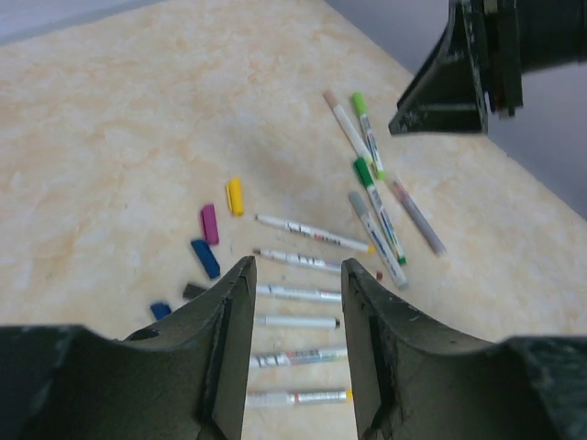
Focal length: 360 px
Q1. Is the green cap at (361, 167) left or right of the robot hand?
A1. Right, judging by the image.

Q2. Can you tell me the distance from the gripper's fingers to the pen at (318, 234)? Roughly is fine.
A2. 23 cm in a straight line.

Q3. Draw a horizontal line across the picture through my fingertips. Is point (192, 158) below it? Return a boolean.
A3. False.

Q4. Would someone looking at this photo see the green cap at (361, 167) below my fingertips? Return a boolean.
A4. False.

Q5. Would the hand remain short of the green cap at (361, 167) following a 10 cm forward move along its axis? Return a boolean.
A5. True

